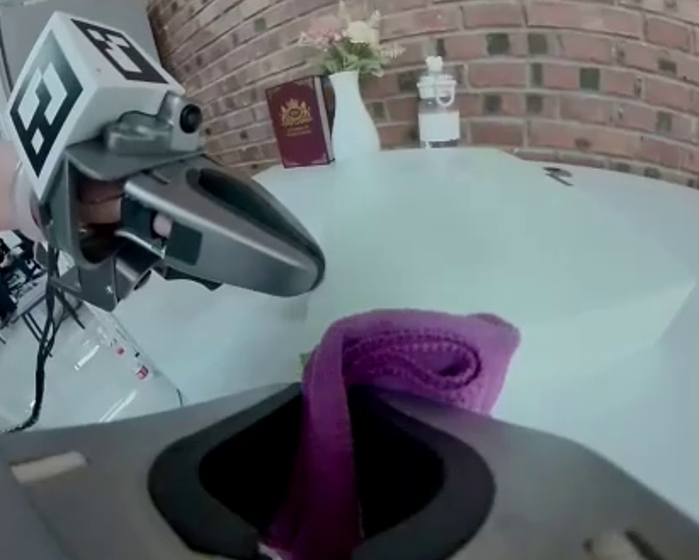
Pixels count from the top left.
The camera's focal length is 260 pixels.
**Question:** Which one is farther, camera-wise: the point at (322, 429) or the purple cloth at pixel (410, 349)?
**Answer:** The purple cloth at pixel (410, 349) is further away.

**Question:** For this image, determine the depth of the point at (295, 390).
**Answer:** That's 9.5 cm.

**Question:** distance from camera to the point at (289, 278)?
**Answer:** Approximately 12.3 cm.

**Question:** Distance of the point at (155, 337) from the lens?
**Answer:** Around 21.6 cm.

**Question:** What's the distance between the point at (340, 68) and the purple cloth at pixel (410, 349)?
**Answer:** Around 52.0 cm, point to point.

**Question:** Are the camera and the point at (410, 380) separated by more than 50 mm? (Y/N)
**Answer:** Y

